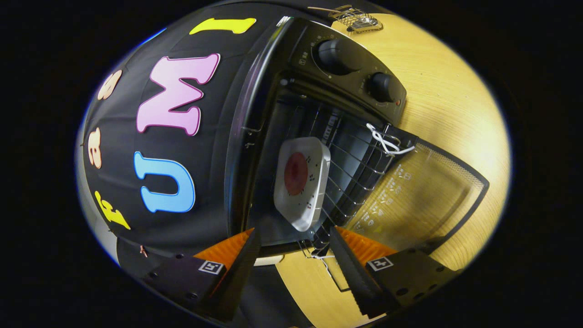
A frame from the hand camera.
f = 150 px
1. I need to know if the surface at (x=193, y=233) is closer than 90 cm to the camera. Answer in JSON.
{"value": true}
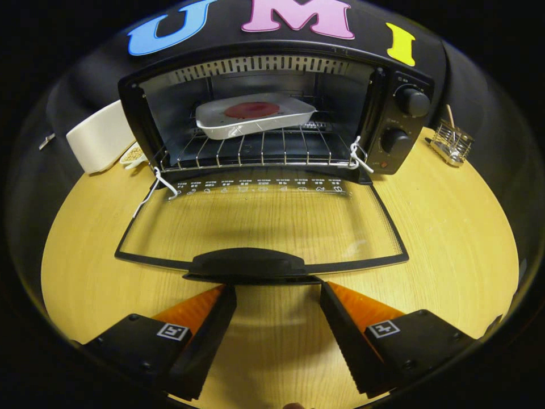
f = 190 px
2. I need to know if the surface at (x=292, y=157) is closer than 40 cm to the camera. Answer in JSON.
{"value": true}
